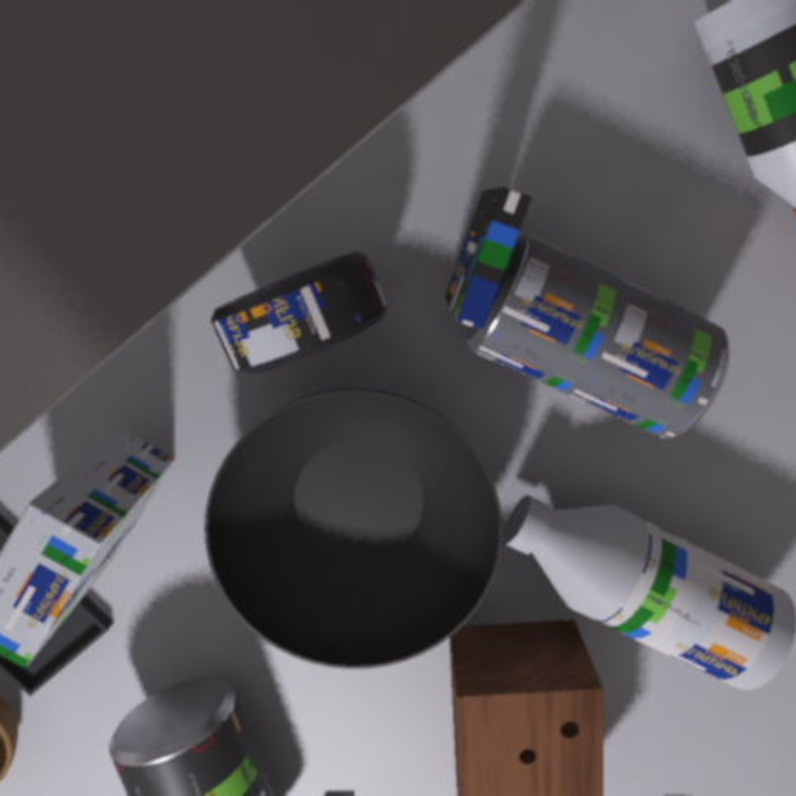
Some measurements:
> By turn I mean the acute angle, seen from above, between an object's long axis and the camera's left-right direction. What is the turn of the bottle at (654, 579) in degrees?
27
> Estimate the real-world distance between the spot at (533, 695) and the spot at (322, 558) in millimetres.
143
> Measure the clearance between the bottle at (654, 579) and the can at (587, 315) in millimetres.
46
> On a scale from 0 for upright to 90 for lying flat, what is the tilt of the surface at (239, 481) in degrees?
35
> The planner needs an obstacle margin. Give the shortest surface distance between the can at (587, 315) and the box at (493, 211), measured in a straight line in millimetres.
4
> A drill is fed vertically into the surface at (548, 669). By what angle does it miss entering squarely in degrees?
90
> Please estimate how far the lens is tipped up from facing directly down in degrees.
13
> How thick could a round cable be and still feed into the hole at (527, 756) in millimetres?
10
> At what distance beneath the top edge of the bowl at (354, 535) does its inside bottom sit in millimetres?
52
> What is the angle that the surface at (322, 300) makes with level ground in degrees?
25
